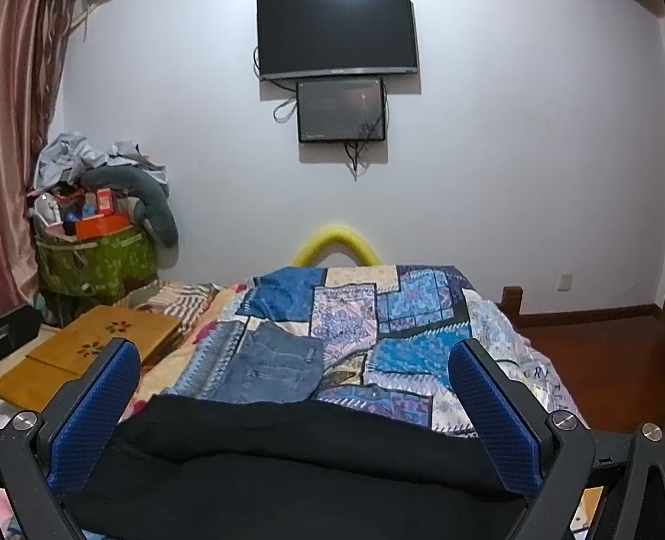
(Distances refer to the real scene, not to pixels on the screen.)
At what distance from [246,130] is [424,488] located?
1.715 meters

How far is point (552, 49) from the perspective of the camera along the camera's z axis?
1378 mm

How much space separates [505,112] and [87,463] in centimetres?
190.6

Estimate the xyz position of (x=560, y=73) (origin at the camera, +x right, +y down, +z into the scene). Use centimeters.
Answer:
(121.6, -96.8, 141.7)

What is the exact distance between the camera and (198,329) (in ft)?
3.067

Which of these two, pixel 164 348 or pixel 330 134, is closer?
pixel 164 348

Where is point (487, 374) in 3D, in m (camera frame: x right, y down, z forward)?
(0.046, 0.031, 0.097)

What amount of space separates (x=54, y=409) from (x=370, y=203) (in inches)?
68.50

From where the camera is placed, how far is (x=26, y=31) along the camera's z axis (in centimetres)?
119.0

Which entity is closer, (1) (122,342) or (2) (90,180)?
(1) (122,342)

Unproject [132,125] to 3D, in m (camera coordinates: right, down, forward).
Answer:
(-1.118, -0.809, 1.722)

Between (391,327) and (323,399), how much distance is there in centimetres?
38.4

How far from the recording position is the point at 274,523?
0.995 ft

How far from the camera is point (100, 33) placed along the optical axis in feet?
5.043

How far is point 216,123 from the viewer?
1688 mm

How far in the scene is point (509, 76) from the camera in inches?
57.68

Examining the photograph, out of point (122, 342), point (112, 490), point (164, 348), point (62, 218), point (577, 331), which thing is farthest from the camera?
point (577, 331)

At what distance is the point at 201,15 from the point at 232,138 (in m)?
0.730

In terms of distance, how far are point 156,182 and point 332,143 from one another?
92.8 cm

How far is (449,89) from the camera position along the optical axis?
1525mm

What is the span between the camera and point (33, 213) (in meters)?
1.474

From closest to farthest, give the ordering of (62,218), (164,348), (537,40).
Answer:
(164,348) < (537,40) < (62,218)

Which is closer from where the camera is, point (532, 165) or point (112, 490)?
point (112, 490)
